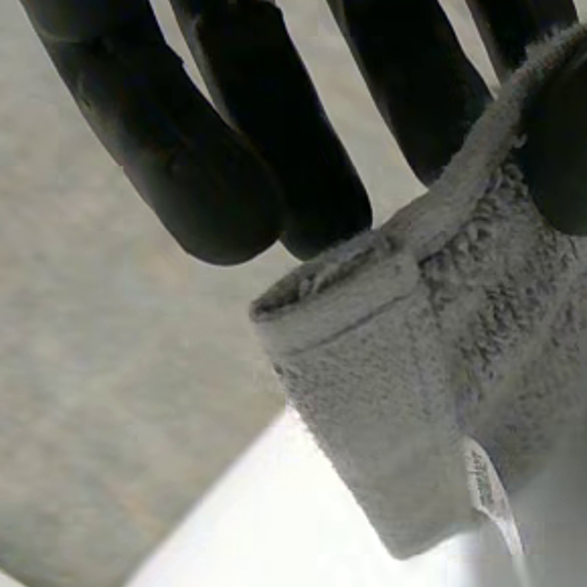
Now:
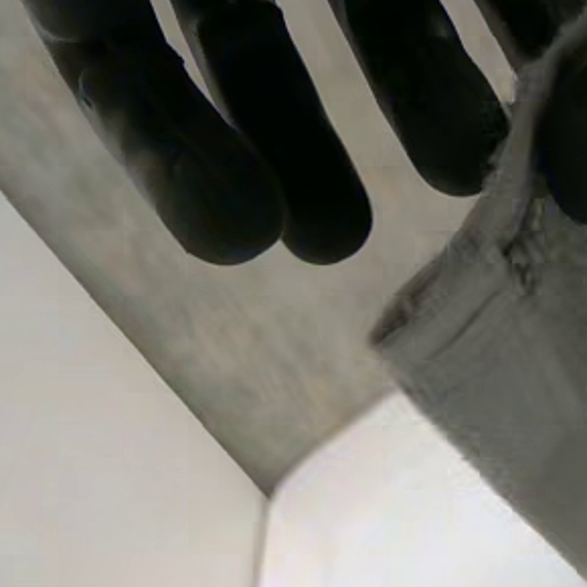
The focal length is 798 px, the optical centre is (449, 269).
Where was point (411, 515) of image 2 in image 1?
out of view
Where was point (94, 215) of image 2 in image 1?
out of view
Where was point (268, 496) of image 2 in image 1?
out of view
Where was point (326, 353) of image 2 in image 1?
[134, 452]
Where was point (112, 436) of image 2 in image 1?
out of view
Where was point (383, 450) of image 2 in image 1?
[210, 550]
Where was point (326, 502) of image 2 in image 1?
out of view
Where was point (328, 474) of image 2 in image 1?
out of view
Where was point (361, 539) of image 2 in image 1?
out of view
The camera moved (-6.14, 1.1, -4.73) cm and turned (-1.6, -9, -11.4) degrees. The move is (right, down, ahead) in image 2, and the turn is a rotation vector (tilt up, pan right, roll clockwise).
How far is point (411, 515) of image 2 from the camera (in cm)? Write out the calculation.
In image 1: out of view, so can't triangulate
Depth by eye ≈ 51.8 cm
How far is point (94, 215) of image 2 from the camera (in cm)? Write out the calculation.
In image 1: out of view, so can't triangulate
Depth by eye ≈ 66.7 cm
